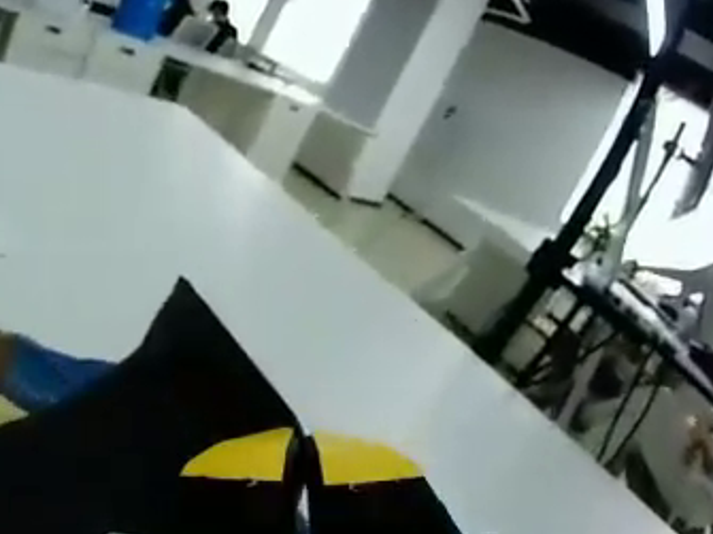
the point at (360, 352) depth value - 39 centimetres
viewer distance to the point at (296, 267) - 47 centimetres
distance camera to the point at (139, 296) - 29 centimetres
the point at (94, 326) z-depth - 24 centimetres
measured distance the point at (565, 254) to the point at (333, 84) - 427 centimetres
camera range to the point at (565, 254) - 62 centimetres
